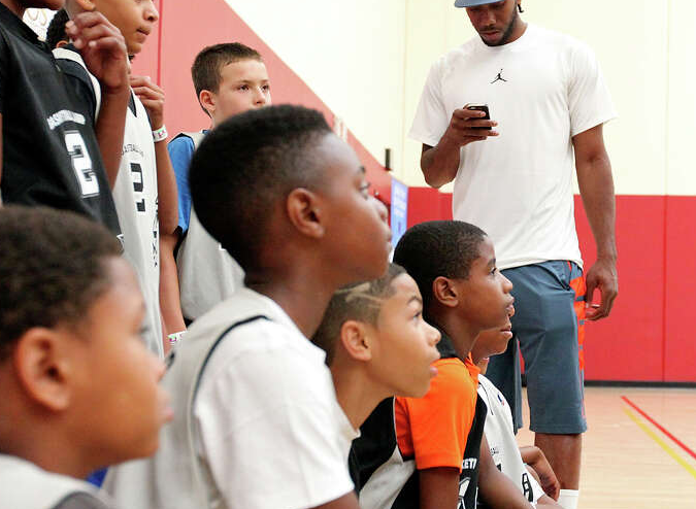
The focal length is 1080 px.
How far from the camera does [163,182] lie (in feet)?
8.45

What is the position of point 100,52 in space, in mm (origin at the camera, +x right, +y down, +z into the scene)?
(-435, -358, 1945)

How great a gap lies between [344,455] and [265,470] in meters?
0.18

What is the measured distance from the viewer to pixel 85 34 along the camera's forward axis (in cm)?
192

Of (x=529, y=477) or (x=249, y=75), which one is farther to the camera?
(x=249, y=75)

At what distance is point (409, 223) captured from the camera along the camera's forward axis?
11.7 metres

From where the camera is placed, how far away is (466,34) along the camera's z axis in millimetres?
11424

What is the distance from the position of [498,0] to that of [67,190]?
1701mm

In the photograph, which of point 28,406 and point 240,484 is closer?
point 28,406

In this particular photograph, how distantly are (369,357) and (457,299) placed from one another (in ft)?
1.95

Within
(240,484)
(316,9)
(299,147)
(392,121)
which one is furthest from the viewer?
(392,121)

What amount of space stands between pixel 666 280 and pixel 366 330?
33.8ft

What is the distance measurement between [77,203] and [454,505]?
0.77 meters

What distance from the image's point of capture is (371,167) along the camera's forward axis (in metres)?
9.58

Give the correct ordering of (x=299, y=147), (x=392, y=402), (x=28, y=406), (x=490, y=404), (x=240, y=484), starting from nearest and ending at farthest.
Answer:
(x=28, y=406) < (x=240, y=484) < (x=299, y=147) < (x=392, y=402) < (x=490, y=404)

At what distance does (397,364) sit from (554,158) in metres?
1.68

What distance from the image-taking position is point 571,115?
10.3 ft

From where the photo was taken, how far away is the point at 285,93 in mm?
6221

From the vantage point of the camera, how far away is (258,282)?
1396 mm

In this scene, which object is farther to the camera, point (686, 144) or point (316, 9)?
point (686, 144)

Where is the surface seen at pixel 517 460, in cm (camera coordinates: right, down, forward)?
(34, 42, 218)

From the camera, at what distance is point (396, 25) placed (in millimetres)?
11131

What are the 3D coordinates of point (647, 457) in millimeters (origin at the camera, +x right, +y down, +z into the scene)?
(1692, 1153, 6024)
